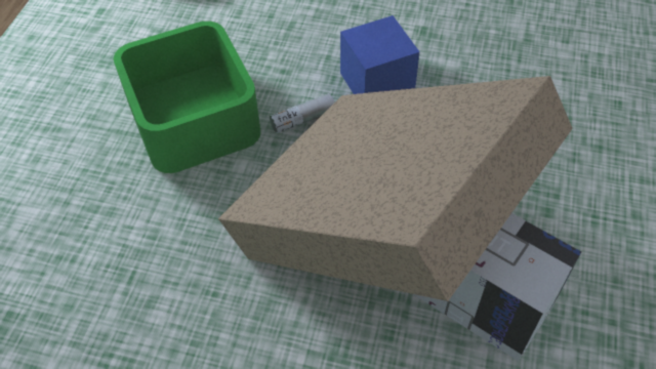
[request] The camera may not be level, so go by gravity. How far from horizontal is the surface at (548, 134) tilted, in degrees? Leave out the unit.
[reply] 54
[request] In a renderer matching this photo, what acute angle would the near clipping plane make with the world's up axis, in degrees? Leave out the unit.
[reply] 54
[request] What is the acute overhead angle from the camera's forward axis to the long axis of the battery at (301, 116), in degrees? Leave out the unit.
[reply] 64
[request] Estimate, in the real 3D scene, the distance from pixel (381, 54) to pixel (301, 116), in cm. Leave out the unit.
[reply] 7.5
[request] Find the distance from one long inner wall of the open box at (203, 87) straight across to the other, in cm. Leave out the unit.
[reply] 7.5
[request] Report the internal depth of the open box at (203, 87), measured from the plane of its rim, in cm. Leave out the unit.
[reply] 4.2
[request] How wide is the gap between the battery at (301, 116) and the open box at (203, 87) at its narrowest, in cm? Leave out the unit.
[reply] 0.8
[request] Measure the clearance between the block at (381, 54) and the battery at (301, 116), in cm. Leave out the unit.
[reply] 2.0
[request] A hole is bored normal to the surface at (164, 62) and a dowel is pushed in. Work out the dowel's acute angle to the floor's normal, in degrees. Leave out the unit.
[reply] 90
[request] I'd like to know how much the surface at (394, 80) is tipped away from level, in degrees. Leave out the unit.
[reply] 90
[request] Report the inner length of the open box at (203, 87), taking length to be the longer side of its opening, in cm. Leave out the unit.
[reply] 8.3
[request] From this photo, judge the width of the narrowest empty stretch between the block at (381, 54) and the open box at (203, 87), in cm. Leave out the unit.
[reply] 8.0
